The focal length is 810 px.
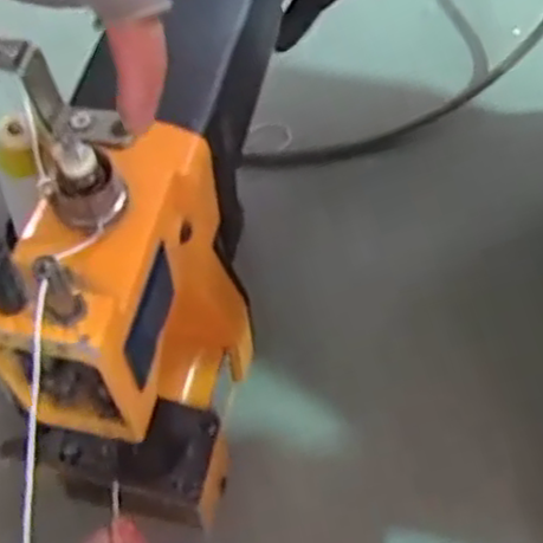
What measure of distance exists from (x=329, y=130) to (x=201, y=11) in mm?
201

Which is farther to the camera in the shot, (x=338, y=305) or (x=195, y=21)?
(x=338, y=305)

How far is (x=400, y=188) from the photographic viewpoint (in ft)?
1.780

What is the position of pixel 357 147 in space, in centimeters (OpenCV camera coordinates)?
(5.8, -8.3, 54.7)

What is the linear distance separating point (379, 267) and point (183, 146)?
0.233 metres

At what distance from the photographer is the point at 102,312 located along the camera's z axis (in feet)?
0.857

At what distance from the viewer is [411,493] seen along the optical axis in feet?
1.508

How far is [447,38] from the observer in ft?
2.162

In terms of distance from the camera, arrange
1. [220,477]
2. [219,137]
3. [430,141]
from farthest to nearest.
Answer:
[430,141], [220,477], [219,137]

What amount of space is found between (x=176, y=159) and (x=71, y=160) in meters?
0.051

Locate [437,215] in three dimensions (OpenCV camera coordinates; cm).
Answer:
(10.8, -3.6, 53.7)

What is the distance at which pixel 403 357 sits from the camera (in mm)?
495

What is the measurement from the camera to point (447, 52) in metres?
0.662

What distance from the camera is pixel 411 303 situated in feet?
1.671

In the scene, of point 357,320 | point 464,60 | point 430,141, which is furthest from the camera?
point 464,60

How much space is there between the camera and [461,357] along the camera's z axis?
0.497 meters

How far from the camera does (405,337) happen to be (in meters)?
0.500

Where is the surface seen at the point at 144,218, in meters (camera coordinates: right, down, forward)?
(-0.046, -0.019, 0.292)

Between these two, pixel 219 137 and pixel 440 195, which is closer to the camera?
pixel 219 137

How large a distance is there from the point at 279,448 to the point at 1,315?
23.8 centimetres

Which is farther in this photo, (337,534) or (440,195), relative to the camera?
(440,195)

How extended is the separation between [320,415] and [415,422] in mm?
56

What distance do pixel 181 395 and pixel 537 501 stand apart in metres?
0.210
